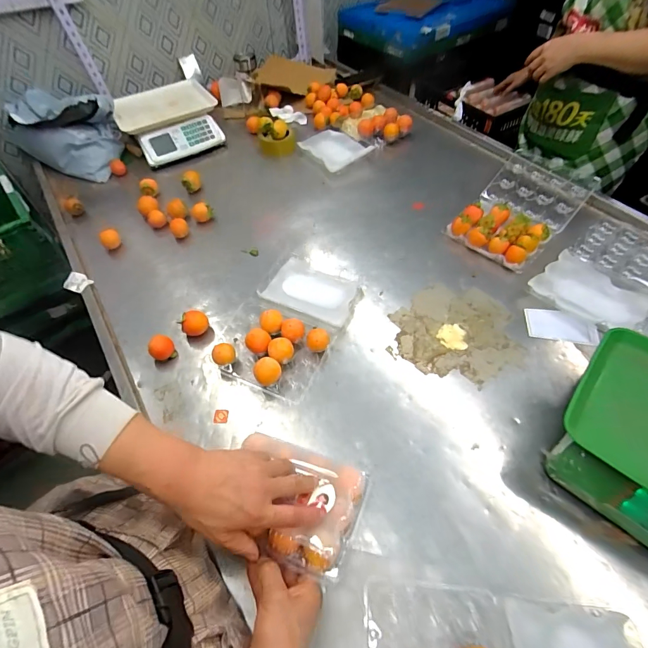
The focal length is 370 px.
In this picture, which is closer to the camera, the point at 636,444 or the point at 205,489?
the point at 205,489

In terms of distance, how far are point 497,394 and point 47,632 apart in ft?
1.930

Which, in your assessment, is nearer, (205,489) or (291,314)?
(205,489)

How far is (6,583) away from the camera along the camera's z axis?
0.175m

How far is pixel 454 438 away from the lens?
0.566 metres

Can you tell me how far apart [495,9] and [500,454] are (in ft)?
5.354

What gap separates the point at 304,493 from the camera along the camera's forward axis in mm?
450

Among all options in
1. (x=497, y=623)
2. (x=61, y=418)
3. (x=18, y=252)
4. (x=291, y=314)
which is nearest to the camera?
(x=61, y=418)

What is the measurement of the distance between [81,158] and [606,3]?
1.290 m

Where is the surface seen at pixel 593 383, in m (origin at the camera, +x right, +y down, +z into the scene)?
(0.357, 0.078, 0.493)

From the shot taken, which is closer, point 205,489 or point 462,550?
point 205,489

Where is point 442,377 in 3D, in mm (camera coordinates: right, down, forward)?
(197, 89, 619)

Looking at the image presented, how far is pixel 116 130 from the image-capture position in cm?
101.2

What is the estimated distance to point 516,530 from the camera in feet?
1.612

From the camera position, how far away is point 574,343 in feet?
2.146

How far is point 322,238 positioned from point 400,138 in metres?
0.467

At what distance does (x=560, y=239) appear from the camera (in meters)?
0.767

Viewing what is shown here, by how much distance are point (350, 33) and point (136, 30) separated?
0.744m

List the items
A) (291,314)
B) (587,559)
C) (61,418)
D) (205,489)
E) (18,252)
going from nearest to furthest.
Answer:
(61,418)
(205,489)
(587,559)
(291,314)
(18,252)

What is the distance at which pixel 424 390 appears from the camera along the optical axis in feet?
2.000

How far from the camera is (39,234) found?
912 mm

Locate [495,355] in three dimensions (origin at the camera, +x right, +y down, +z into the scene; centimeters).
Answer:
(29.2, 5.3, 63.6)

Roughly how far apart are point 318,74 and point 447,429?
1236 mm
